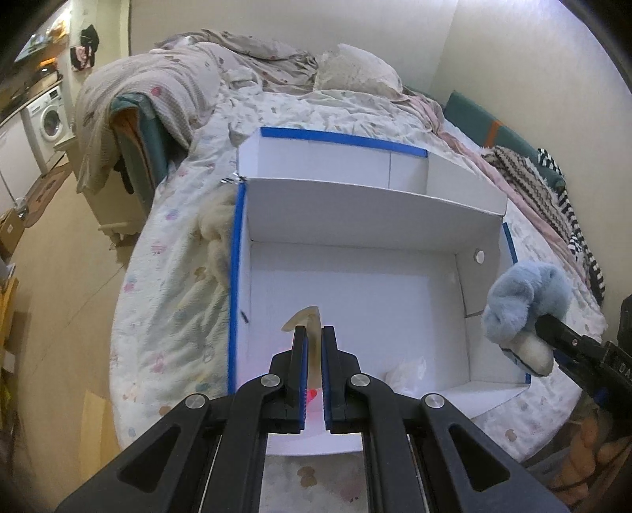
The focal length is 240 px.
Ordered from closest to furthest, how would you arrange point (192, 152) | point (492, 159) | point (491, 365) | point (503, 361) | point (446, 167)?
point (503, 361), point (491, 365), point (446, 167), point (192, 152), point (492, 159)

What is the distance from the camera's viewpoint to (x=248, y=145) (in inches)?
9.52

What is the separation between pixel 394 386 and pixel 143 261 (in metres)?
0.381

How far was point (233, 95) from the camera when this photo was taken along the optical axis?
2.281ft

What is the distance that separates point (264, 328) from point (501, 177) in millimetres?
1056

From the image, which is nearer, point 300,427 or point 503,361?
point 300,427

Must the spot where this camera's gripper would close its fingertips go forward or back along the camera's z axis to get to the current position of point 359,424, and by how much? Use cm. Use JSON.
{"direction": "back", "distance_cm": 6.5}

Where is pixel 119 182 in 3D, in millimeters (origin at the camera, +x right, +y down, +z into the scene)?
(-624, -276, 560)

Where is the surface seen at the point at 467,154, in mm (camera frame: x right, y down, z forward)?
(659, -492, 809)

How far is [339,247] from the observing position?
331mm

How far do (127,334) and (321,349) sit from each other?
0.299 meters

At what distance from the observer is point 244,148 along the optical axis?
215mm

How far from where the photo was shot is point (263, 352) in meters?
0.268

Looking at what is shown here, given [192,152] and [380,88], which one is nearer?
[192,152]

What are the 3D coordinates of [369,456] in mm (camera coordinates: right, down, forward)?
(15, 50, 49)

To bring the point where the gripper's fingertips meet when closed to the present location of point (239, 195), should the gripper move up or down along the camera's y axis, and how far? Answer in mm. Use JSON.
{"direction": "up", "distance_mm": 99}

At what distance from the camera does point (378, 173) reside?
430mm

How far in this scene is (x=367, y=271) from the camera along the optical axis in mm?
325

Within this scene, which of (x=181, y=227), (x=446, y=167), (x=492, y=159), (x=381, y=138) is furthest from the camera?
(x=492, y=159)

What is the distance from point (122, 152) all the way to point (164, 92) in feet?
0.491

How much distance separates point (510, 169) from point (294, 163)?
40.07 inches

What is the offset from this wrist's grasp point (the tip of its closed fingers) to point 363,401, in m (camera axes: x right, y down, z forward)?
(0.017, 0.009, -0.059)

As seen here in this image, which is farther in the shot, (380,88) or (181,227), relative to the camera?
(380,88)

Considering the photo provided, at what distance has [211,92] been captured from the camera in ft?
1.867

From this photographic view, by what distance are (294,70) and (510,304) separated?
55.14 inches

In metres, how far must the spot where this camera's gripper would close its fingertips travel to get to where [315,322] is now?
0.006

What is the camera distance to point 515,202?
25.90 inches
